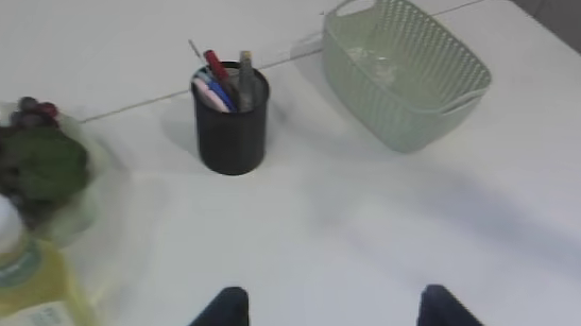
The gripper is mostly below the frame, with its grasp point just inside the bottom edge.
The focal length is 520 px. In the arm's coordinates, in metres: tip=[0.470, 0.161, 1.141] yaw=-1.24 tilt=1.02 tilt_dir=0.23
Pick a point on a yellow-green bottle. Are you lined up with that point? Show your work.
Yellow-green bottle: pixel (34, 302)
Going straight down, the gripper lands: below the image
Error right in the image ≈ -0.164 m
Error up in the image ≈ 0.106 m
Image right, in the arm's axes = (cos(yaw), sin(yaw)) = (cos(-1.24), sin(-1.24)) = (0.325, -0.946)
Image up, in the arm's axes = (-sin(yaw), cos(yaw)) = (0.946, 0.325)
Move = error right × image right + error up × image up = -0.164 × (0.325, -0.946) + 0.106 × (0.946, 0.325) = (0.047, 0.190) m
New position = tip + move = (0.470, 0.161) + (0.047, 0.190) = (0.517, 0.351) m
Length of the move = √(0.047² + 0.190²) = 0.196 m
Lined up (within 0.02 m)? 0.196 ≥ 0.02, so no
